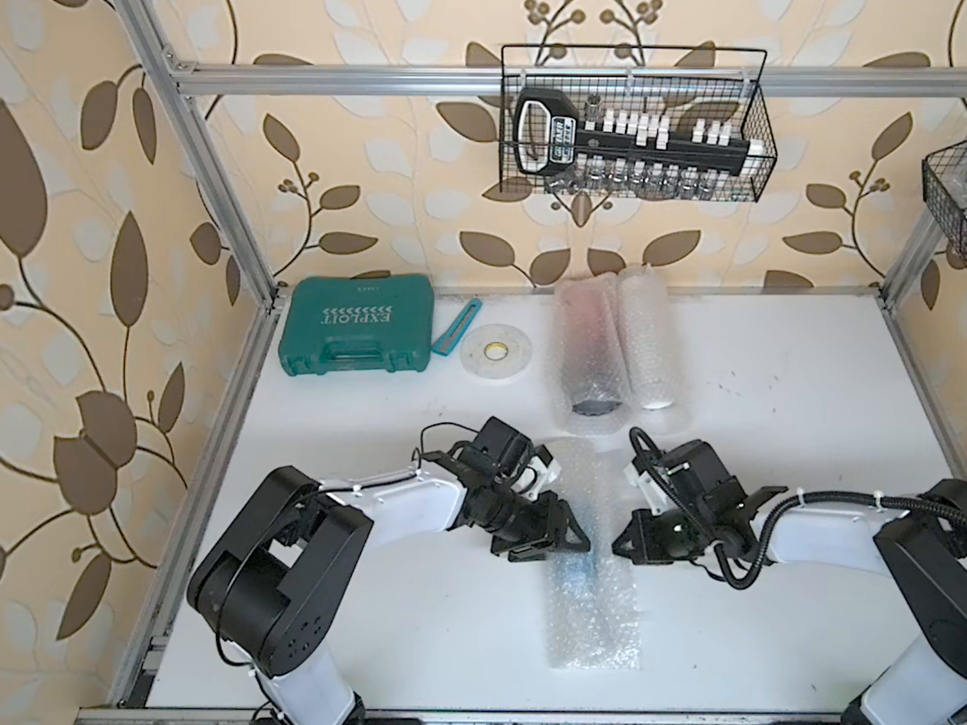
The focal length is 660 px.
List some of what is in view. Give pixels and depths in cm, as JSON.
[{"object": "silver compact disc", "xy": [498, 349], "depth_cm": 114.1}, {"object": "bubble wrapped dark cylinder", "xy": [596, 366], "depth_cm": 99.5}, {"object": "bubble wrapped clear cylinder", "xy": [648, 344], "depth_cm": 104.9}, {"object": "black socket bit holder", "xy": [550, 134], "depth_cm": 85.7}, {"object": "green plastic tool case", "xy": [387, 323], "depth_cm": 111.9}]
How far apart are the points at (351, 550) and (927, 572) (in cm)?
41.7
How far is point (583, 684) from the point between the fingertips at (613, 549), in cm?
17.8
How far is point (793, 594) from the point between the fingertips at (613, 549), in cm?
24.2
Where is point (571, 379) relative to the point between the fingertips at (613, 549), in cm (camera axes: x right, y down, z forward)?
-5.6, -23.5, 7.8
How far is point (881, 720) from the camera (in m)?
0.632
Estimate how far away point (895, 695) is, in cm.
60.7
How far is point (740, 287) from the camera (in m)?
1.262
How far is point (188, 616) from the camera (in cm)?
87.8
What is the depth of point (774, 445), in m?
1.046
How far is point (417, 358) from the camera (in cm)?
108.4
